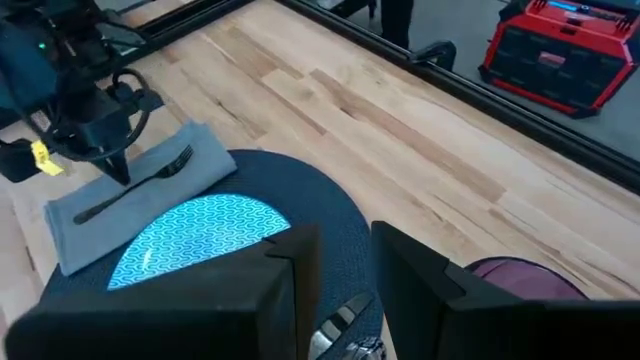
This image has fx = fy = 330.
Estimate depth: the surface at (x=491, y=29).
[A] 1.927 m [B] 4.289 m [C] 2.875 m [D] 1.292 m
[A] 1.927 m
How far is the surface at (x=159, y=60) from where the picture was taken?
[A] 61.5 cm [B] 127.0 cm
[A] 61.5 cm
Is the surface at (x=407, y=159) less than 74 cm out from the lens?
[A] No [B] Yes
[B] Yes
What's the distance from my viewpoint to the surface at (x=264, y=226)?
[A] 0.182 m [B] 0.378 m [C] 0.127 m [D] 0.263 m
[B] 0.378 m
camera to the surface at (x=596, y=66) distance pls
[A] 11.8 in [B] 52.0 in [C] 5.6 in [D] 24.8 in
[B] 52.0 in
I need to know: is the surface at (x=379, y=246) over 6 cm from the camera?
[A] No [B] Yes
[B] Yes
